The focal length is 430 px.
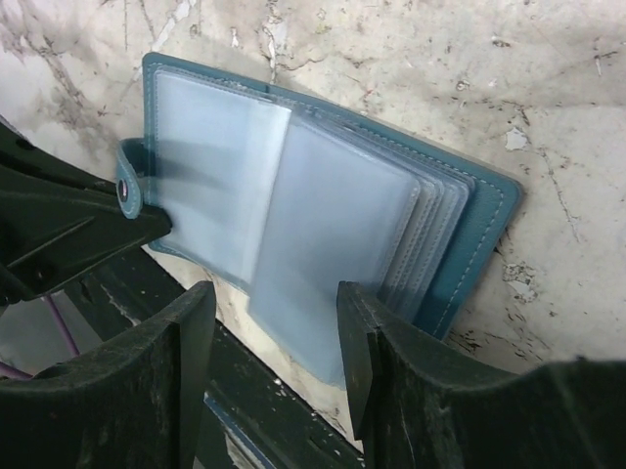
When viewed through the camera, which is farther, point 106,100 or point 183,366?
point 106,100

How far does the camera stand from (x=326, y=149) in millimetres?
146

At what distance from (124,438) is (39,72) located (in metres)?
0.37

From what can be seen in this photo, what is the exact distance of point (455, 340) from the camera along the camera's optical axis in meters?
0.15

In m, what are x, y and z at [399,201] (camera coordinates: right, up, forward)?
(0.026, 0.010, 0.131)

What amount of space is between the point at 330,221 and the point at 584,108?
3.18 inches

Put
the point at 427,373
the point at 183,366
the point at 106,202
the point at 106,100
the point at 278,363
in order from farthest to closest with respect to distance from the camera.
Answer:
1. the point at 106,100
2. the point at 278,363
3. the point at 106,202
4. the point at 183,366
5. the point at 427,373

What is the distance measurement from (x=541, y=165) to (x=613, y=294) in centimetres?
4.0

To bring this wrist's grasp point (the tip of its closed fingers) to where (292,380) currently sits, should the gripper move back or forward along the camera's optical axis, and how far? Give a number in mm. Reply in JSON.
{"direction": "forward", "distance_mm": 66}

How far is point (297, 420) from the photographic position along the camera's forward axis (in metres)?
0.22

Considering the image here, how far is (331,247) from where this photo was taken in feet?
0.51

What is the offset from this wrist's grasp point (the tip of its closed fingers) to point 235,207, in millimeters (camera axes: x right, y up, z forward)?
(-23, 32, 43)

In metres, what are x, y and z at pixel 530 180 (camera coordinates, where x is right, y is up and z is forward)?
(0.063, 0.016, 0.124)

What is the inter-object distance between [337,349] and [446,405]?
0.12m

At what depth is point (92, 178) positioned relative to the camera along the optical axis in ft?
0.68

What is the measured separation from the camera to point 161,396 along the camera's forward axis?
86mm

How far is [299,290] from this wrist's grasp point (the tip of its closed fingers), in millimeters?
23

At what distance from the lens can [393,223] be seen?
5.28 inches

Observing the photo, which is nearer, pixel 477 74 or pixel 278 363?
pixel 477 74

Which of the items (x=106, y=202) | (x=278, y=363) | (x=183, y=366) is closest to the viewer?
(x=183, y=366)

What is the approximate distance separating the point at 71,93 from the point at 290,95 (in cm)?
22.1

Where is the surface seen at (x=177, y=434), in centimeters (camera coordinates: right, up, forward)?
(-3.1, -4.6, 9.6)

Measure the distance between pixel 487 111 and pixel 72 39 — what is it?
28.4cm

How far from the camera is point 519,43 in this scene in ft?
0.39

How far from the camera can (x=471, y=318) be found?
0.15m

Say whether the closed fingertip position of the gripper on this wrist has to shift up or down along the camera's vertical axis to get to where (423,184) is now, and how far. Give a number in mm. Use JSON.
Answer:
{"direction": "up", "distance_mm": 34}

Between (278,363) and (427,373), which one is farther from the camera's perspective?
(278,363)
